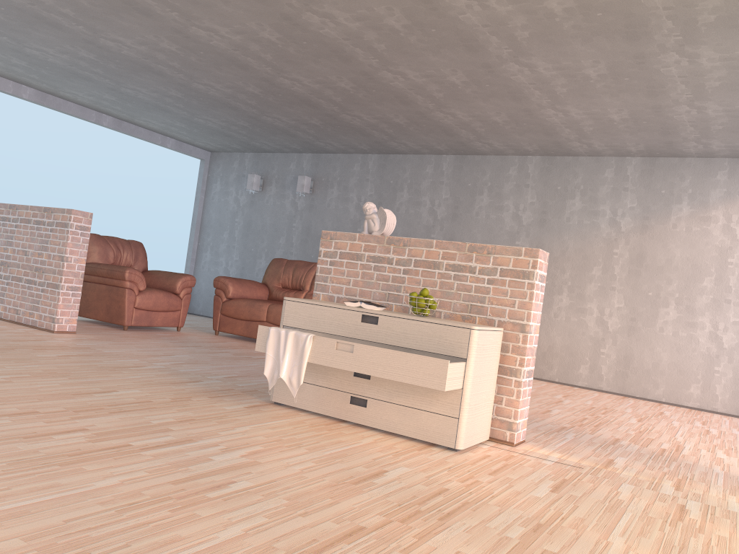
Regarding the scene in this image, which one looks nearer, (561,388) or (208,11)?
(208,11)

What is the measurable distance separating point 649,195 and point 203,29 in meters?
4.60

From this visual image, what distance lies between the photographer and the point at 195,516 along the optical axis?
185cm

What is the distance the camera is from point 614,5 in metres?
3.56

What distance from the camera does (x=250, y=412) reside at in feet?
10.9

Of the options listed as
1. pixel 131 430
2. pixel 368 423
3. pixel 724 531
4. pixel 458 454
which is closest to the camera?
pixel 724 531

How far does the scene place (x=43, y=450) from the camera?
7.38 ft

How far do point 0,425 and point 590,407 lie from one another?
171 inches

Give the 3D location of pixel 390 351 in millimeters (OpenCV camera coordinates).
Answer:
(101, 355, 3039)

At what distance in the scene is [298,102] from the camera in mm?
6360

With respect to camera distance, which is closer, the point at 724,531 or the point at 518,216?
the point at 724,531

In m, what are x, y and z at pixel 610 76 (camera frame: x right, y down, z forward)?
(1.73, -1.44, 4.60)

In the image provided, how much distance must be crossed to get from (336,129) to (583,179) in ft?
9.08

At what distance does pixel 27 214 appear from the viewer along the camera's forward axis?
5709 mm

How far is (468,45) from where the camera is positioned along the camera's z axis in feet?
14.4

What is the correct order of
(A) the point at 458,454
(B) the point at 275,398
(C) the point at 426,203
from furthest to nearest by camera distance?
(C) the point at 426,203 > (B) the point at 275,398 > (A) the point at 458,454

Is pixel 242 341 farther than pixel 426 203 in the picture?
No

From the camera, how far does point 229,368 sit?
473 cm

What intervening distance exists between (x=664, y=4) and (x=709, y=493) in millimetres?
2534

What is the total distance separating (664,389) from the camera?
20.8 ft

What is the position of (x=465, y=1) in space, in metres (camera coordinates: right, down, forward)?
(0.56, -1.62, 3.76)

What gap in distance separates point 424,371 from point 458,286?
0.81 meters

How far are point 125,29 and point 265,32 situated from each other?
119 cm
